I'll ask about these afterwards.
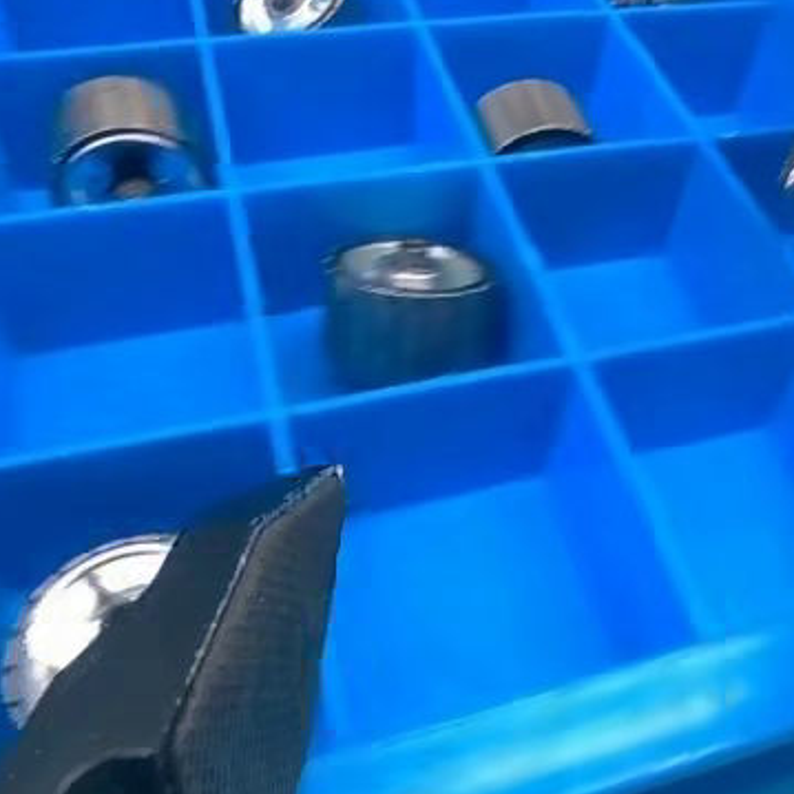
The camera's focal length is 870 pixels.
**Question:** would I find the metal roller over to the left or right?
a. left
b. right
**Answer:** b

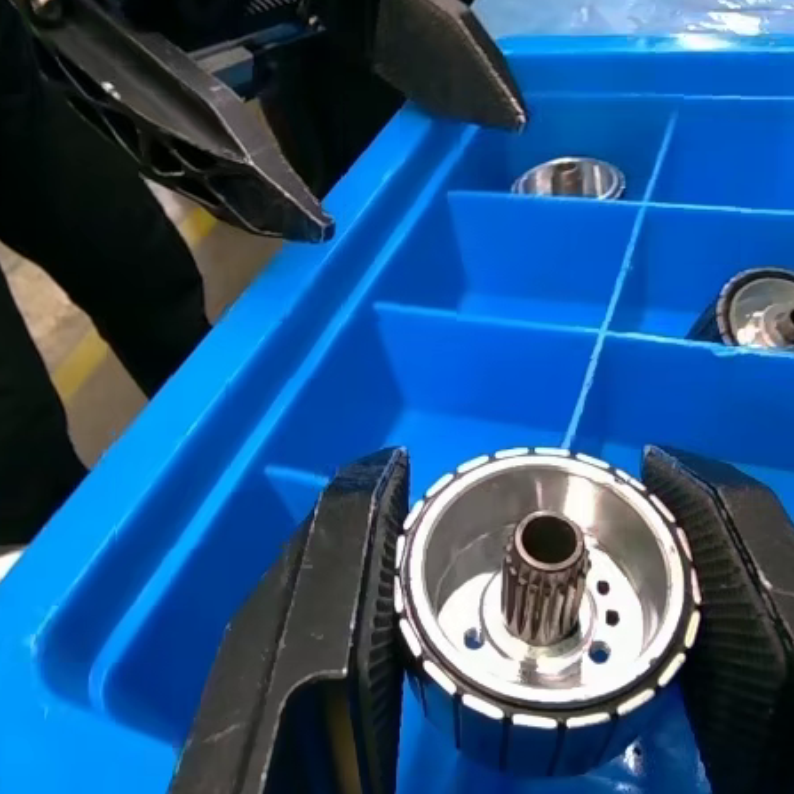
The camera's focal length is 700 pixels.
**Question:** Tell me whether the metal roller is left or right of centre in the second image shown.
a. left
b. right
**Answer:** b

